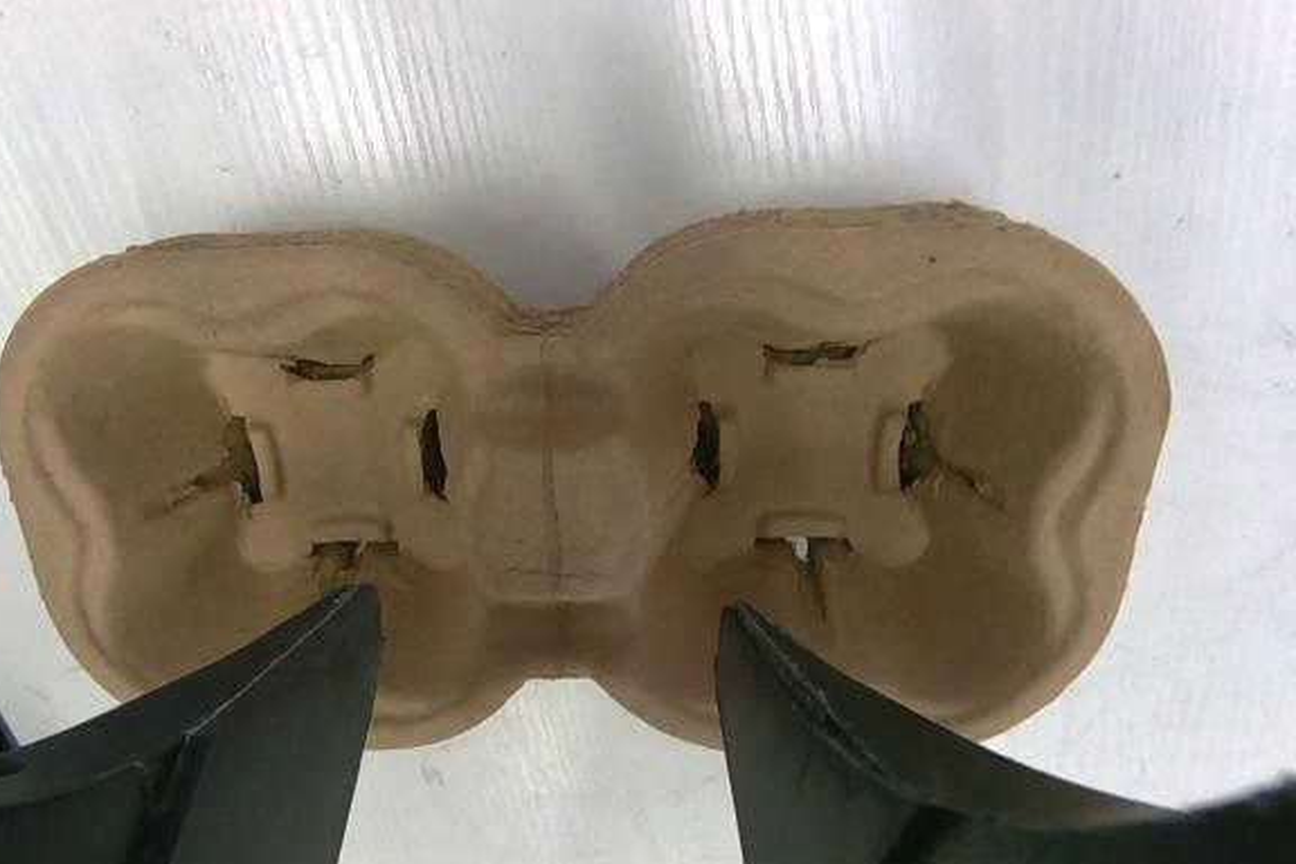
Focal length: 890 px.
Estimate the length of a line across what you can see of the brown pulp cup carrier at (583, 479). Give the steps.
Real size ≈ 20.5 cm
Endpoints: (14, 495), (1152, 465)
Apparent size = √((1152 - 14)² + (495 - 465)²) = 1138 px
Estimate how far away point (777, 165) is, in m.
0.196
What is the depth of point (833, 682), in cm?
9.9
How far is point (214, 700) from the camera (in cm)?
9.2
